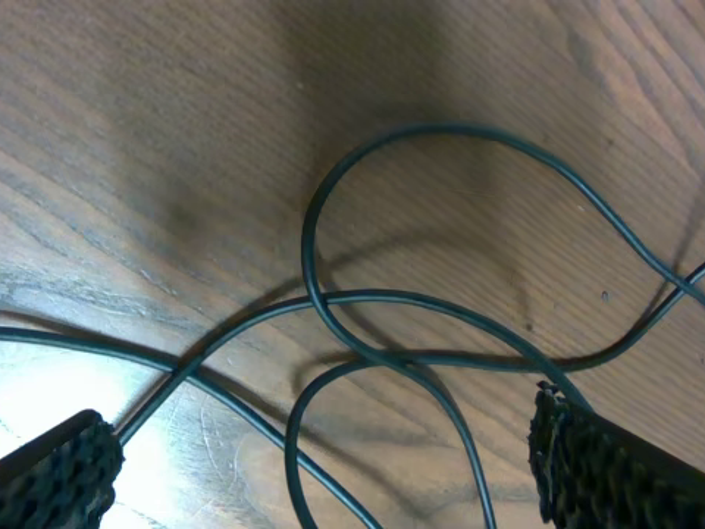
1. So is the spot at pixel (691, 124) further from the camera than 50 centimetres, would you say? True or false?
False.
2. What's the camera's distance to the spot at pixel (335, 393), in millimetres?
About 197 millimetres from the camera.
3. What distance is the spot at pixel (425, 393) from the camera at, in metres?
That's 0.212 metres.
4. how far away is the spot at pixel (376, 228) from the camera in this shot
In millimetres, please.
Looks like 196 millimetres.
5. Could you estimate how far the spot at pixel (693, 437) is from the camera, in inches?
10.8 inches from the camera.
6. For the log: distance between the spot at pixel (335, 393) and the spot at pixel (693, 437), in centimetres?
Looks like 21.5 centimetres.
